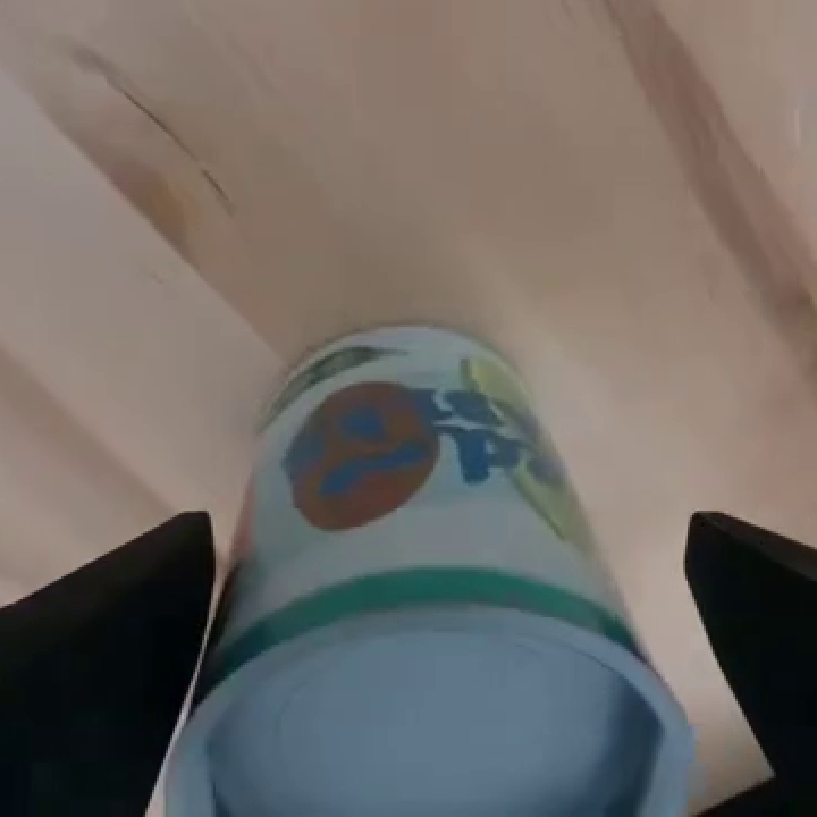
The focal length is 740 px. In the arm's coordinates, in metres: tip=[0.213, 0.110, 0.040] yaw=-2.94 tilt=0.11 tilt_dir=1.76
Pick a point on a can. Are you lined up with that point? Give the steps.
Can: pixel (409, 613)
Spot straight below the gripper: (463, 537)
Gap right in the image ≈ -0.009 m
Gap up in the image ≈ 0.014 m (measured in the arm's xy plane; from this camera angle, the point appears below the landing spot)
Image right, in the arm's axes = (cos(yaw), sin(yaw)) = (cos(-2.94), sin(-2.94)) = (-0.980, -0.200)
Image up, in the arm's axes = (-sin(yaw), cos(yaw)) = (0.200, -0.980)
Move = gap right × image right + gap up × image up = -0.009 × (-0.980, -0.200) + 0.014 × (0.200, -0.980) = (0.012, -0.012) m
New position = tip + move = (0.213, 0.110) + (0.012, -0.012) = (0.225, 0.098) m
Length of the move = √(0.012² + (-0.012)²) = 0.017 m
Lined up (within 0.02 m)? 0.017 < 0.02, so yes
